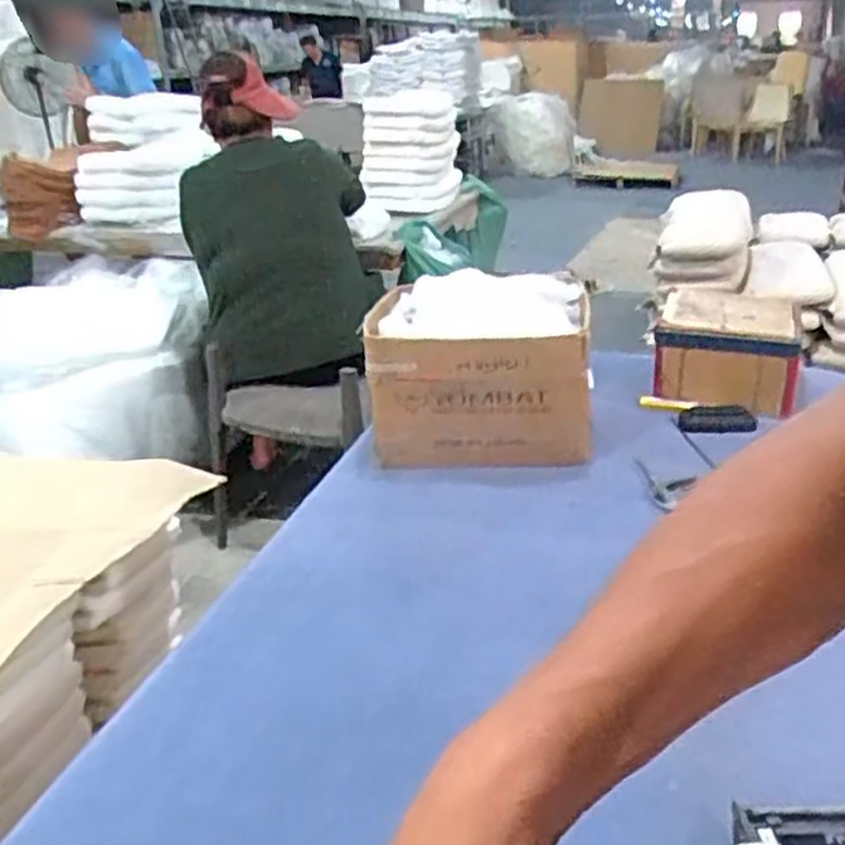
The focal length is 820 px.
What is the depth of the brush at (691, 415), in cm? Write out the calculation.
Opposite edges: (640, 406), (757, 418)
Physical size parallel to the image plane ≈ 17.5 cm
Size in the image = √((757 - 640)² + (418 - 406)²) = 118 px
Depth = focal length · physical size / size in the image = 820 · 17.5 / 118 = 121.6 cm
